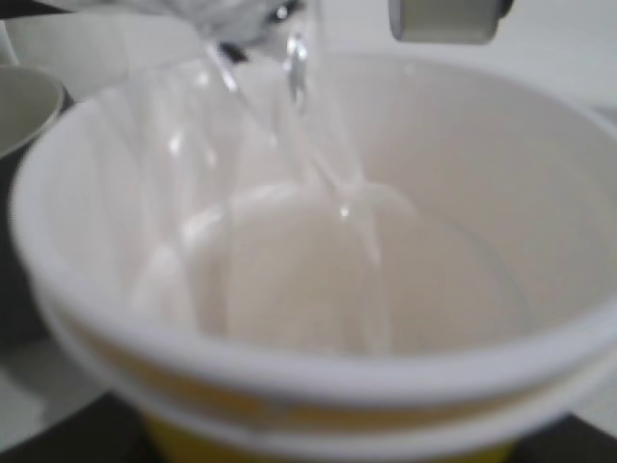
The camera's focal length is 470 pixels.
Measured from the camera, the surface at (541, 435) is 6.8 cm away.
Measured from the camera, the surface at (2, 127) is 20.2 cm away.
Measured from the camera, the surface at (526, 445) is 6.5 cm away.
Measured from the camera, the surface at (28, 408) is 17.2 cm away.
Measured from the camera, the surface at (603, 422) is 15.8 cm away.
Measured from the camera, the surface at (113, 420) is 7.2 cm away.
